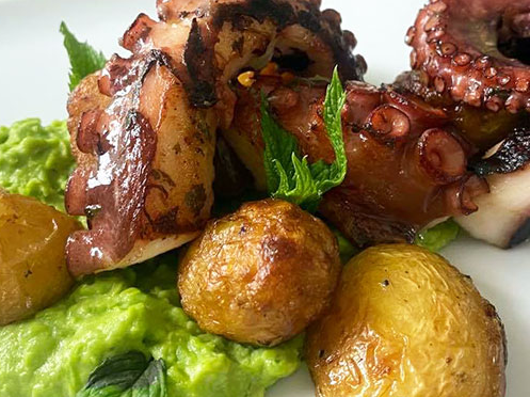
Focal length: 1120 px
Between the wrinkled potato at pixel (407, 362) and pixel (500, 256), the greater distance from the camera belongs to pixel (500, 256).
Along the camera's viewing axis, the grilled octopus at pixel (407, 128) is 0.260 m out.
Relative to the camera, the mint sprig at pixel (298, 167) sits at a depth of 0.247 m.
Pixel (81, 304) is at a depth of 0.249 m.
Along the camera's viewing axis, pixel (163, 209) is 0.244 m out.
